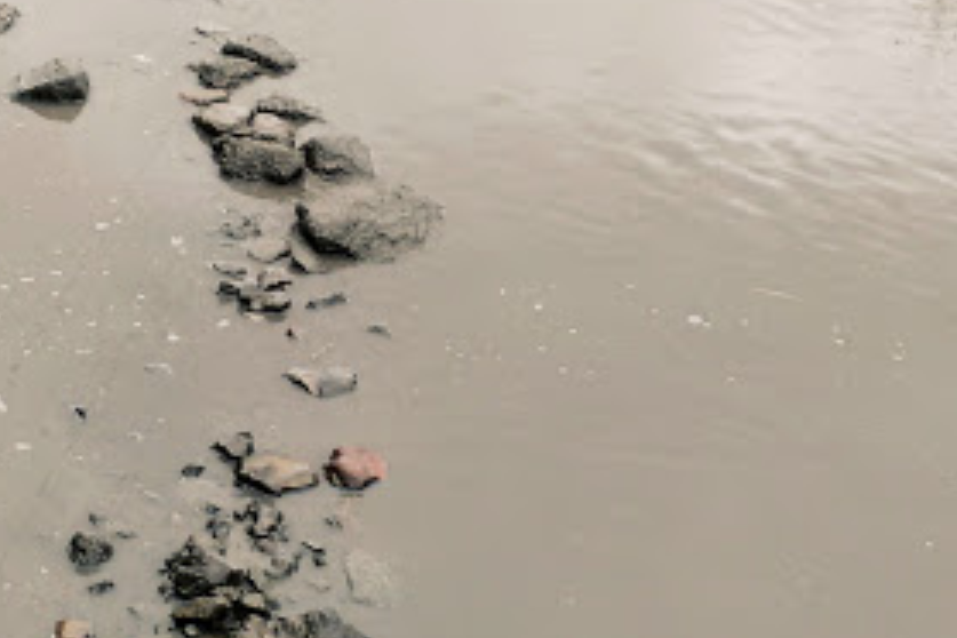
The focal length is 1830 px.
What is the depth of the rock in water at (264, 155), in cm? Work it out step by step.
Edge pixels: (212, 156), (305, 163)
Physical size ≈ 28.7 cm
Size in pixels = √((305 − 212)² + (163 − 156)²) = 93 px
Depth = focal length × physical size / size in pixels = 1830 × 28.7 / 93 = 564.7 cm
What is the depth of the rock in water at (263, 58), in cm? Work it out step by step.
Edge pixels: (225, 40), (293, 71)
Physical size ≈ 25.9 cm
Size in pixels = √((293 − 225)² + (71 − 40)²) = 75 px
Depth = focal length × physical size / size in pixels = 1830 × 25.9 / 75 = 632.0 cm
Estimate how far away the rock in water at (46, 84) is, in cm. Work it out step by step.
Edge pixels: (14, 87), (90, 91)
Physical size ≈ 24.4 cm
Size in pixels = √((90 − 14)² + (91 − 87)²) = 76 px
Depth = focal length × physical size / size in pixels = 1830 × 24.4 / 76 = 587.5 cm
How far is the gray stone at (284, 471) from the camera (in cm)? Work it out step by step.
Edge pixels: (239, 468), (320, 483)
Physical size ≈ 20.2 cm
Size in pixels = √((320 − 239)² + (483 − 468)²) = 82 px
Depth = focal length × physical size / size in pixels = 1830 × 20.2 / 82 = 450.8 cm
